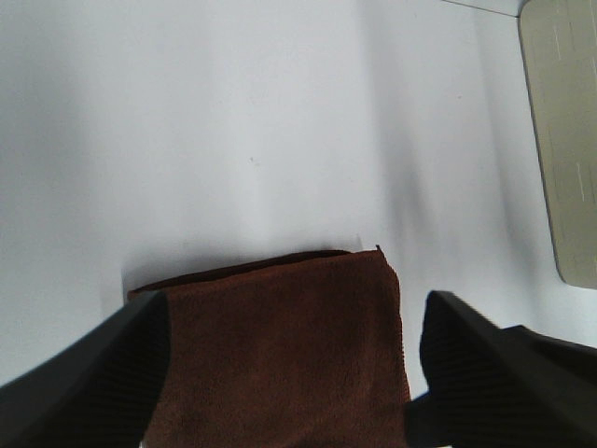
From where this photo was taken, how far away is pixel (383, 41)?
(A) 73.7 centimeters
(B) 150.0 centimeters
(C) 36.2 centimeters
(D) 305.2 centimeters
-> (C)
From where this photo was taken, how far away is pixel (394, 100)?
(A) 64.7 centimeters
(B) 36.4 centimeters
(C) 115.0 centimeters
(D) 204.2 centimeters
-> (B)
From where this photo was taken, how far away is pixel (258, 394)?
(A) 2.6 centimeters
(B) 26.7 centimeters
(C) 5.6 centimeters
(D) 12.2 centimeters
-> (B)
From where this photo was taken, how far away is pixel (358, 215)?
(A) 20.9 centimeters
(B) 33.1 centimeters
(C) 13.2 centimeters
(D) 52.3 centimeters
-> (B)
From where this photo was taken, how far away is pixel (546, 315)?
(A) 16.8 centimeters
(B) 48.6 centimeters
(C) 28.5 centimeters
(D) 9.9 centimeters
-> (B)
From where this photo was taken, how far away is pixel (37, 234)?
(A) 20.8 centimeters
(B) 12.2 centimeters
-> (A)
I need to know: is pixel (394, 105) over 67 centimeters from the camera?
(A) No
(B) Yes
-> (A)
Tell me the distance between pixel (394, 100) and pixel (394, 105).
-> 0.5 centimeters.
